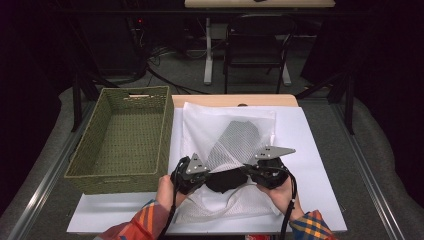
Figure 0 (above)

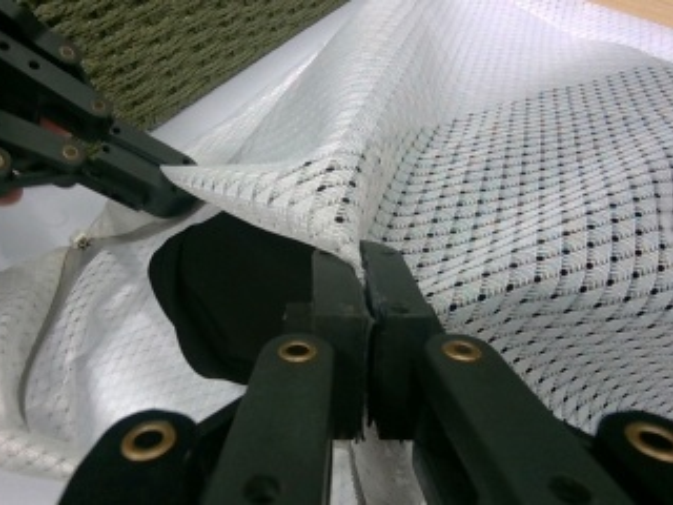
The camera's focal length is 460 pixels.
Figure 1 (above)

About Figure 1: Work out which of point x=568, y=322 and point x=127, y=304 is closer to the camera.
point x=568, y=322

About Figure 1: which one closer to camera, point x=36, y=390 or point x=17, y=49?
point x=17, y=49

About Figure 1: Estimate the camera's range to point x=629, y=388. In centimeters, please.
15.4 cm

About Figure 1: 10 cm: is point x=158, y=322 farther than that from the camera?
yep

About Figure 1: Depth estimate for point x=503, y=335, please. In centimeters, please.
13.7 cm

